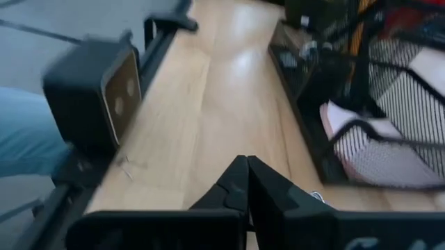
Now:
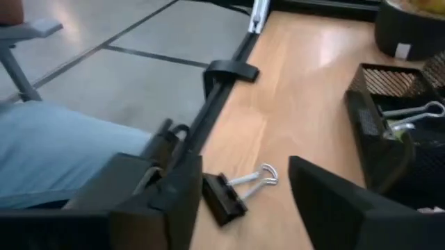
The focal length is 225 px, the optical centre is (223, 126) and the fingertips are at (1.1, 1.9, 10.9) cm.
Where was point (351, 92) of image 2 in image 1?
[273, 43]
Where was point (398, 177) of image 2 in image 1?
[309, 80]
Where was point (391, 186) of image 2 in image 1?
[305, 89]
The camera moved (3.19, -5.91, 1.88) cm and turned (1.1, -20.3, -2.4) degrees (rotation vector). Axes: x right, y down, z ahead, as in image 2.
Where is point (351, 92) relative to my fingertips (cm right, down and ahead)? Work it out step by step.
Match in image 1: (273, 43)
Lens distortion: small
With the camera's turn undone = (273, 43) rotated by (-1.1, 20.3, 2.4) degrees = (372, 39)
Disparity in y = 39 - 92 = -53 px
Pixels from centre = 39 - 126 = -87 px
Depth = (focal length × move down - pixels from centre × move ahead) / disparity = (225 × (-5.91) - (-87) × 1.88) / (-53) = (-1329.75 - (-163.56)) / (-53) = -1166.19 / (-53) = 22.0 cm
Right of the camera = (x - centre x) × depth / focal length = (351 - 223) × 22.0 / 225 = 12.5 cm
Down from the camera = (y - centre y) × depth / focal length = (92 - 126) × 22.0 / 225 = -3.3 cm
Offset = (right, down, depth) - fingertips = (12.5, -3.3, 22.0) - (1.1, 1.9, 10.9) = (11.4, -5.2, 11.1) cm
Between the fingers? no
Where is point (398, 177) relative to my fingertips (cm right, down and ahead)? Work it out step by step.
Match in image 1: (309, 80)
Lens distortion: small
With the camera's turn undone = (309, 80) rotated by (-1.1, 20.3, 2.4) degrees = (422, 80)
Disparity in y = 80 - 177 = -97 px
Pixels from centre = 80 - 126 = -46 px
Depth = (focal length × move down - pixels from centre × move ahead) / disparity = (225 × (-5.91) - (-46) × 1.88) / (-97) = (-1329.75 - (-86.48)) / (-97) = -1243.27 / (-97) = 12.8 cm
Right of the camera ≈ 10.1 cm
Down from the camera ≈ 3.0 cm
Offset = (right, down, depth) - fingertips = (10.1, 3.0, 12.8) - (1.1, 1.9, 10.9) = (9.0, 1.1, 1.9) cm
Between the fingers? no
